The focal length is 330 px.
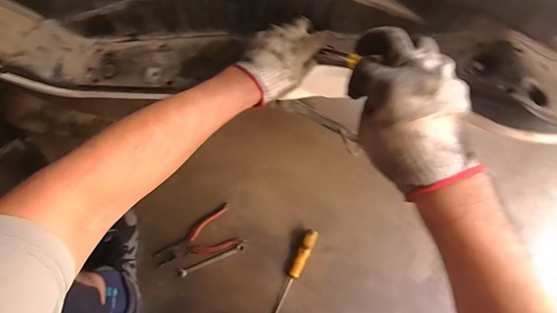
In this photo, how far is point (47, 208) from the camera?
10.11 inches

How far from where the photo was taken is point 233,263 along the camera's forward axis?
767mm

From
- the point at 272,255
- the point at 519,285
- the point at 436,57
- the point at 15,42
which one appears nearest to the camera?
the point at 519,285

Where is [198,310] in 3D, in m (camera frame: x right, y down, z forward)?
(-0.176, 0.338, 0.727)

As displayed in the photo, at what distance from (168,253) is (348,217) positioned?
0.42 m

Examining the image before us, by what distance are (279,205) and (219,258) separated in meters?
0.19

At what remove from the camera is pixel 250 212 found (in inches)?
31.57

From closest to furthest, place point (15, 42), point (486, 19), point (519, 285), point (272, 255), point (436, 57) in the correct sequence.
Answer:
point (519, 285) → point (436, 57) → point (486, 19) → point (15, 42) → point (272, 255)

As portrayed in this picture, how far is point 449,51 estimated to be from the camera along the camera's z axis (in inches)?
17.05

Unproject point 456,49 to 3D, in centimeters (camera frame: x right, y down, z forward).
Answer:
(23.1, -13.9, 42.9)

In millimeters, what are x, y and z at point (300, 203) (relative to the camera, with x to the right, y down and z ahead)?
(55, 115, 811)

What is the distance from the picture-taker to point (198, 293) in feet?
2.42

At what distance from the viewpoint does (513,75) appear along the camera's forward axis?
39.0 cm

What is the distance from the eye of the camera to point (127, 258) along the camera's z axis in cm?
66.4

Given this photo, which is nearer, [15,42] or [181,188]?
[15,42]

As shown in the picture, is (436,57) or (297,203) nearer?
(436,57)

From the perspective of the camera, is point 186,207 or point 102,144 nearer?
point 102,144

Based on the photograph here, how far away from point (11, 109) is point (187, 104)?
2.380ft

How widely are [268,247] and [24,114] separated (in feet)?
2.17

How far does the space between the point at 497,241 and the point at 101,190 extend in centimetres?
30.8

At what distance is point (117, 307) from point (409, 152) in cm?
60.5

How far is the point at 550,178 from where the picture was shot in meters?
0.89

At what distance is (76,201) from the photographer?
0.27 m
